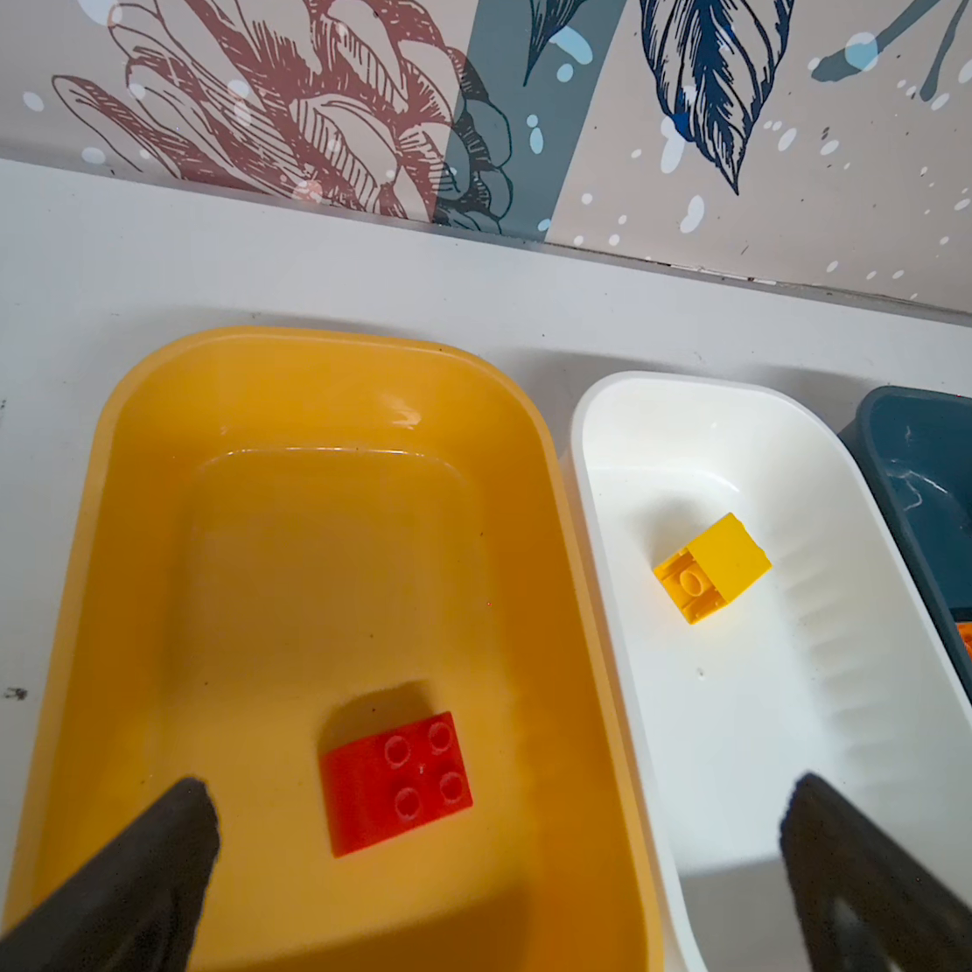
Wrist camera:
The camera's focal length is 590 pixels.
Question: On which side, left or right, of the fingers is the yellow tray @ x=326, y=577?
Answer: Left

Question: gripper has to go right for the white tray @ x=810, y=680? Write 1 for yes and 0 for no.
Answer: 1

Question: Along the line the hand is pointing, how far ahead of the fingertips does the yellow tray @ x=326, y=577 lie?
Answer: Roughly 14.1 cm

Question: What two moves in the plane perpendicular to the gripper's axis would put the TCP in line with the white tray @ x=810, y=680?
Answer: Right by 16.2 cm / down by 14.0 cm

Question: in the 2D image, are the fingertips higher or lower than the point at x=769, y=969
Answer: Higher

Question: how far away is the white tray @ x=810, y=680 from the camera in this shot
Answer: Roughly 30.2 cm

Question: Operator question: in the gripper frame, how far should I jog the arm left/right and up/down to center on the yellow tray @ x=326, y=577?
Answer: Left by 7.1 cm / down by 6.5 cm

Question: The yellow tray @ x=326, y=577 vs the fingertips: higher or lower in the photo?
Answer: Higher

